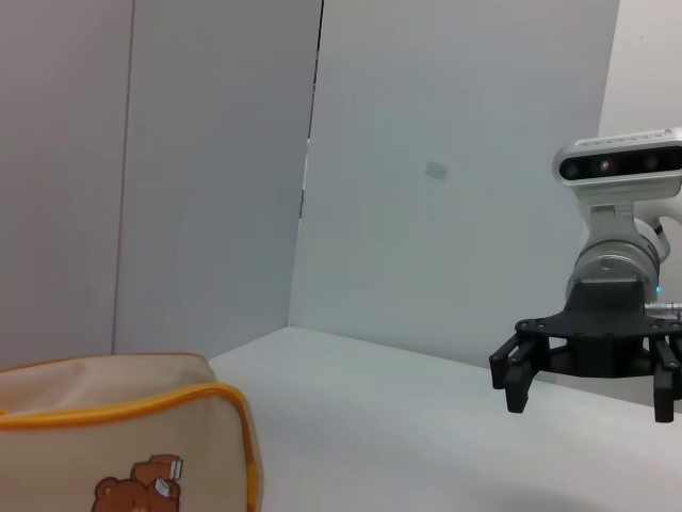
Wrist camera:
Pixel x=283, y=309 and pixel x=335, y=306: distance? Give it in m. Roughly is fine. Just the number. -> 0.08
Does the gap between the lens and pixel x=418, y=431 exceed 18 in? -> yes
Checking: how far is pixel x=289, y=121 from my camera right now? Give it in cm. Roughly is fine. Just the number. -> 91
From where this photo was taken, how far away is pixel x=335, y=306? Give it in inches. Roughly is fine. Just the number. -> 40
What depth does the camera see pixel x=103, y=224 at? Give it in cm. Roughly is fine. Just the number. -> 60
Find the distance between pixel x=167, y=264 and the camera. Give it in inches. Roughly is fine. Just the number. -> 28
